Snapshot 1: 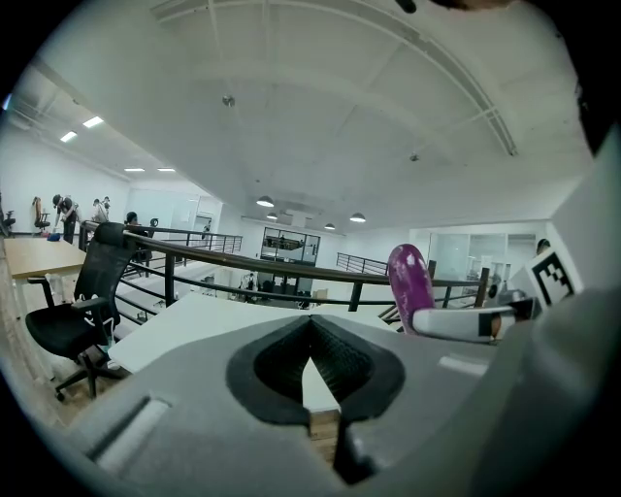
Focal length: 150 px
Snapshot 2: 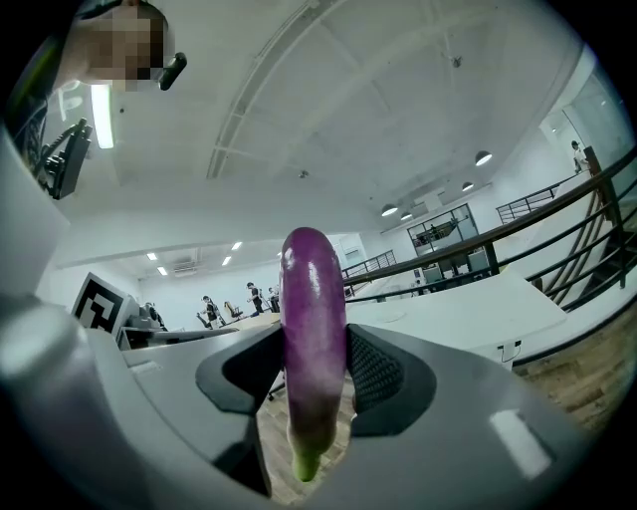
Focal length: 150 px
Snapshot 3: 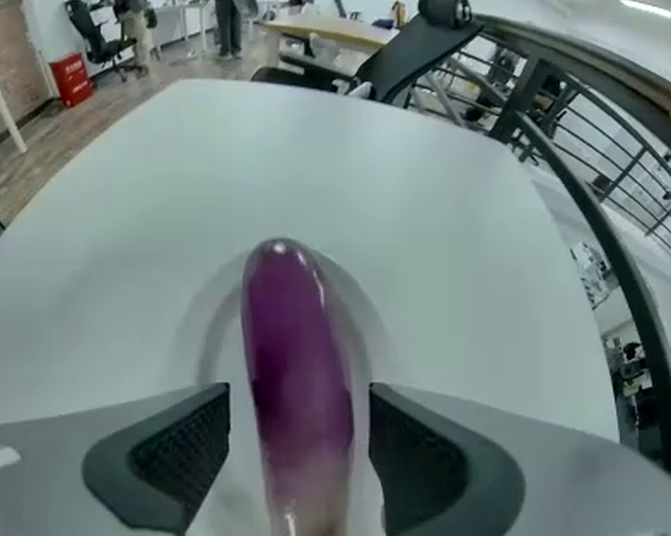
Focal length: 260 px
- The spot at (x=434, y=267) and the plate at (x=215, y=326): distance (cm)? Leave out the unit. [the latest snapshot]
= 17
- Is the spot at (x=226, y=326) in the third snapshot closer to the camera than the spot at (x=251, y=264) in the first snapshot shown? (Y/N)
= Y
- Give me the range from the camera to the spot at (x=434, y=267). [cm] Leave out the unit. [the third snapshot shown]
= 21
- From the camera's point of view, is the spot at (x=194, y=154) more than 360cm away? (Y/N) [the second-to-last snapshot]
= N
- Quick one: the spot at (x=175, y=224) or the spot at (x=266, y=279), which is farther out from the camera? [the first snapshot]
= spot at (x=266, y=279)
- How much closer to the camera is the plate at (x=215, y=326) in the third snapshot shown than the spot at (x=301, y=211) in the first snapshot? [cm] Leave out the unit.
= 695
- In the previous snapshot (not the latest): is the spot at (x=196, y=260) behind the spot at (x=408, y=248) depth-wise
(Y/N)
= N
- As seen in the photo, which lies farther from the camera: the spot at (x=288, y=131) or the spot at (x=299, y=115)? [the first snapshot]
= spot at (x=288, y=131)
